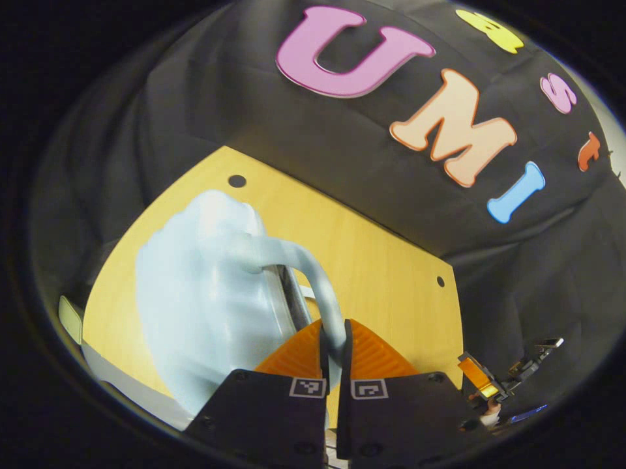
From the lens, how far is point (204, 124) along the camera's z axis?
1.687ft

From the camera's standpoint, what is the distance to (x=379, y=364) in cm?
8.3

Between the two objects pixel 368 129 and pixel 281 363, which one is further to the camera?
pixel 368 129

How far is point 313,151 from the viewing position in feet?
1.769

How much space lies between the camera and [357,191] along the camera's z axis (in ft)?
2.003

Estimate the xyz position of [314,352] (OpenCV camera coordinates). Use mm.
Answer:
(-1, 73, 97)

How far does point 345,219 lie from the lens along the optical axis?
0.656 m

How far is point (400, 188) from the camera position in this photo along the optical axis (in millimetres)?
565

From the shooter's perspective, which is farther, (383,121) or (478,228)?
(478,228)

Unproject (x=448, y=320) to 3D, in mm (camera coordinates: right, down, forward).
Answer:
(488, 363, 587)

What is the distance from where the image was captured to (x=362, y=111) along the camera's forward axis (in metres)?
0.410

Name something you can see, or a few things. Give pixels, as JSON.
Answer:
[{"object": "pale-blue suitcase", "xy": [204, 299]}]

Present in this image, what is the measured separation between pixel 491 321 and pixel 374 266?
2.096 feet

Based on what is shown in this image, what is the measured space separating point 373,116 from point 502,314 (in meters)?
0.964

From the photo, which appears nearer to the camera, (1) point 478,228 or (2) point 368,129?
(2) point 368,129

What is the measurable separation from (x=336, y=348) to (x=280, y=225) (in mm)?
446

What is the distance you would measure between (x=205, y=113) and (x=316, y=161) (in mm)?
407

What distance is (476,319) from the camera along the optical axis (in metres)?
0.600
